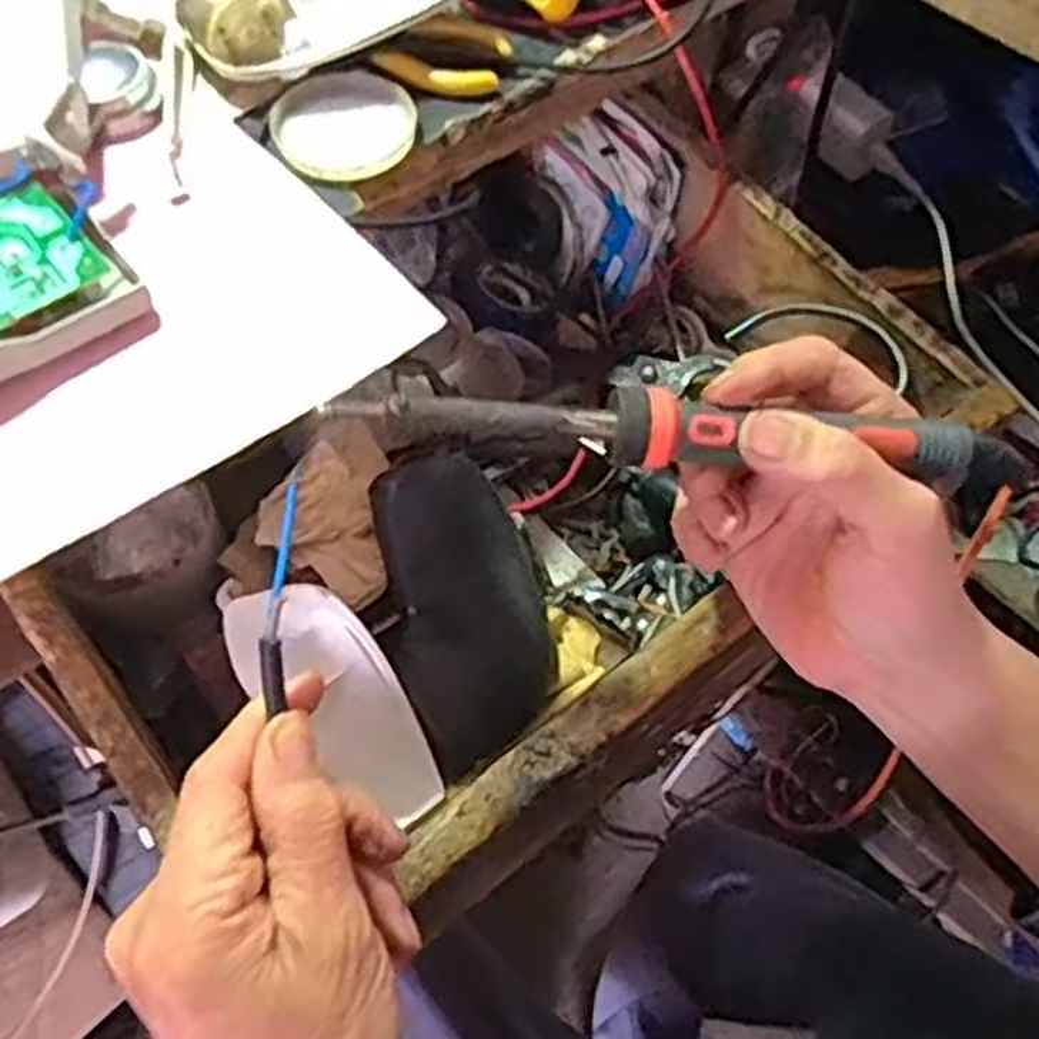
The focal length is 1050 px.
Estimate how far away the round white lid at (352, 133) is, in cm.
42.0
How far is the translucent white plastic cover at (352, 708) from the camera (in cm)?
43.7
